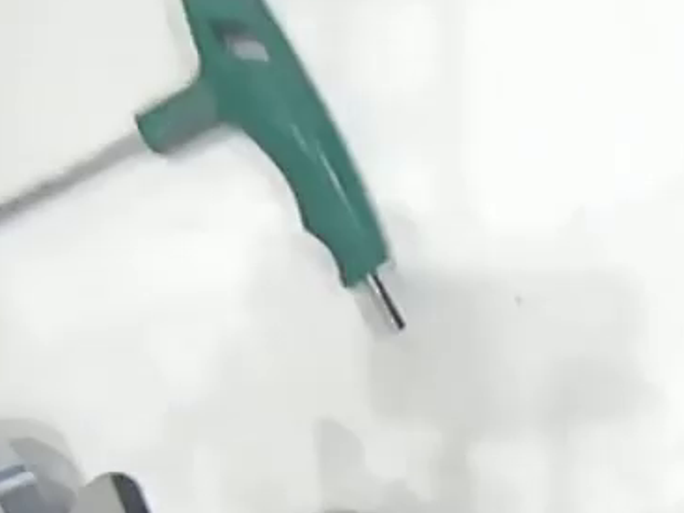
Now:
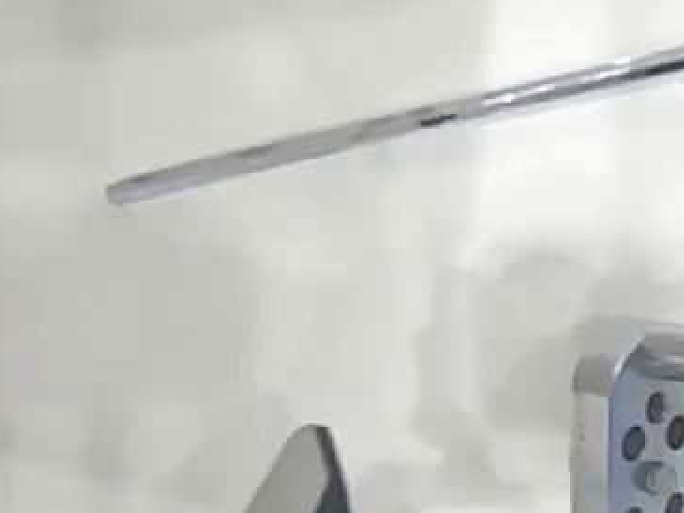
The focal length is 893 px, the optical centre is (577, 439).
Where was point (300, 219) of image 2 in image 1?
out of view
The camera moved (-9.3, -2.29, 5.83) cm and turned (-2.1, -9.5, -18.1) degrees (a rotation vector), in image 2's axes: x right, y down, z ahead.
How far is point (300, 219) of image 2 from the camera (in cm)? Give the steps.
Match in image 1: out of view, so can't triangulate
Estimated depth: about 16.9 cm
